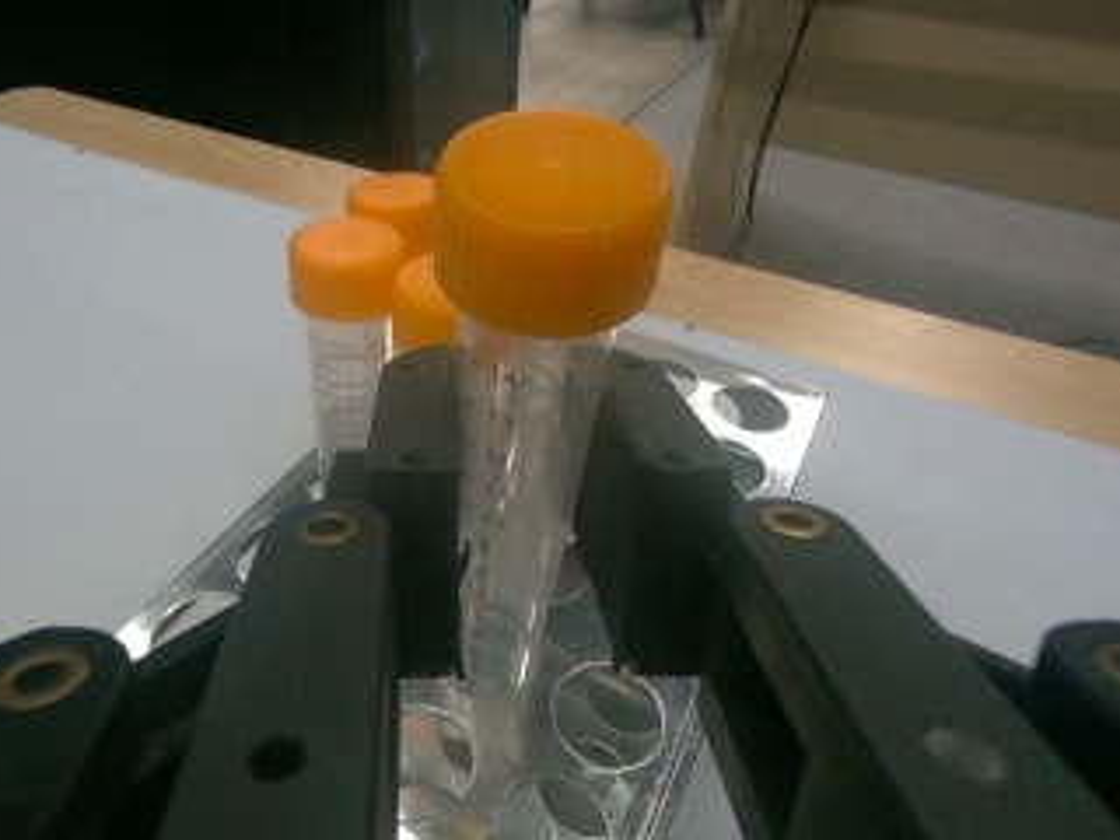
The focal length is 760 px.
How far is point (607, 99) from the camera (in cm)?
249.9
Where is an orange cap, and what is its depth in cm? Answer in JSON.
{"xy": [551, 180], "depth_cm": 6.3}
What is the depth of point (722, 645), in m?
0.077
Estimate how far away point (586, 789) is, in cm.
12.0
